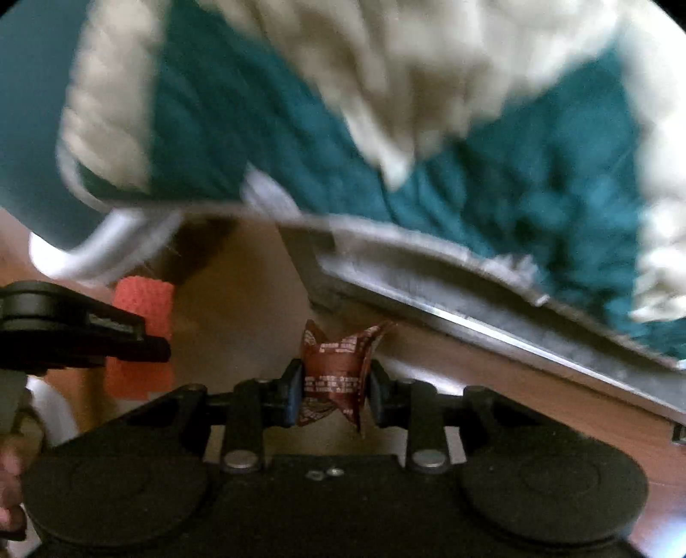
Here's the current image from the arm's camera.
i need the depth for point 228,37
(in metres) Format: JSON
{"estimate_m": 0.096}
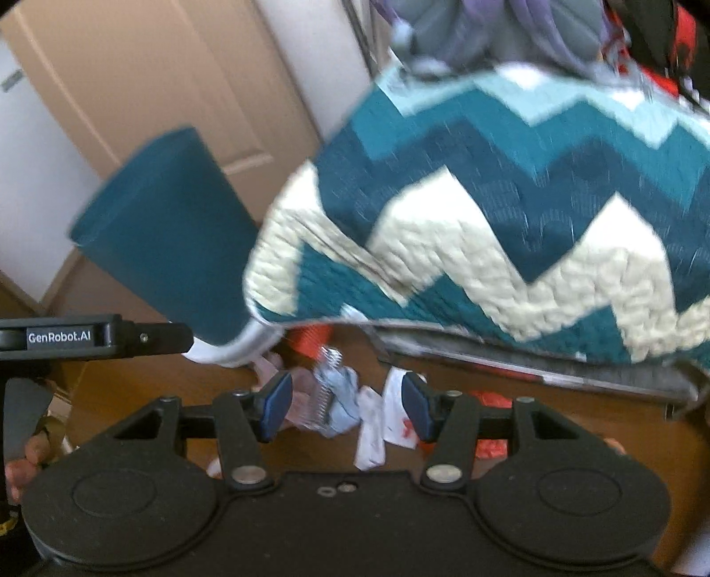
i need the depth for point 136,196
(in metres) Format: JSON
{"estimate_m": 0.299}
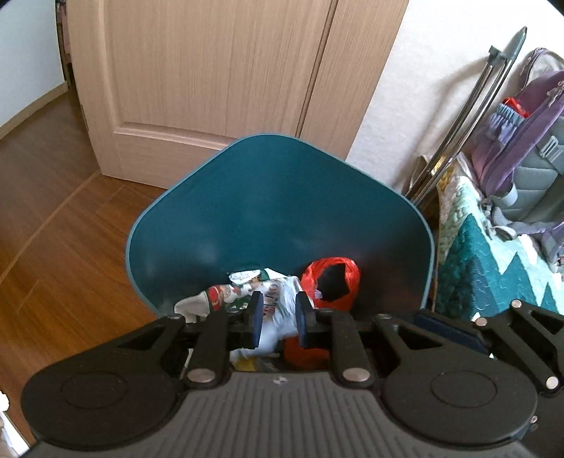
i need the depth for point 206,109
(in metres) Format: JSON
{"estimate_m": 0.554}
